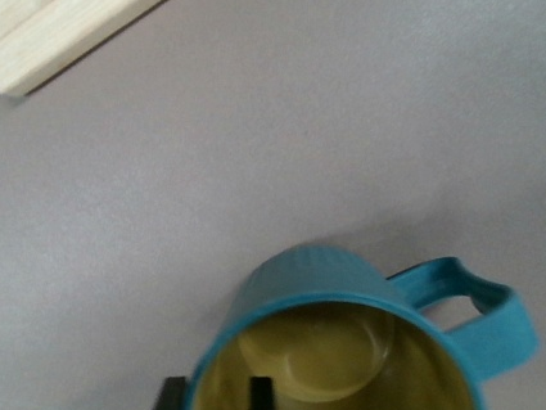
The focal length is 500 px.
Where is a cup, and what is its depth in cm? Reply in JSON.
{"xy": [362, 369], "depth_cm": 20.9}
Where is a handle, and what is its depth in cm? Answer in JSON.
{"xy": [499, 342], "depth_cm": 14.6}
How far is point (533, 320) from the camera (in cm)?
21.5
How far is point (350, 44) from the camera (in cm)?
21.8
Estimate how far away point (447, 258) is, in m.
0.203
